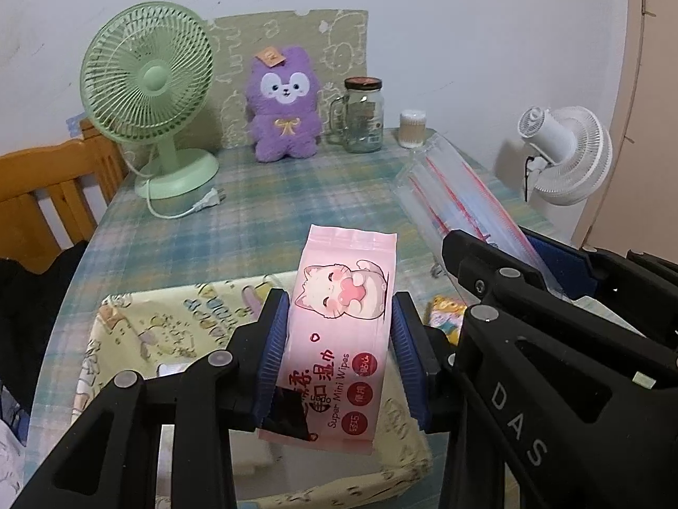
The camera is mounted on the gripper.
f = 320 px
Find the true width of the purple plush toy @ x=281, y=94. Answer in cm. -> Approx. 12.5 cm
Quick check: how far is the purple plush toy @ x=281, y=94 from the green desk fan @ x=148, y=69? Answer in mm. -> Approx. 255 mm
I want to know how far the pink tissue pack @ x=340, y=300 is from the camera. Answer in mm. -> Approx. 119 mm
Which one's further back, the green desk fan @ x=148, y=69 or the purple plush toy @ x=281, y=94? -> The purple plush toy
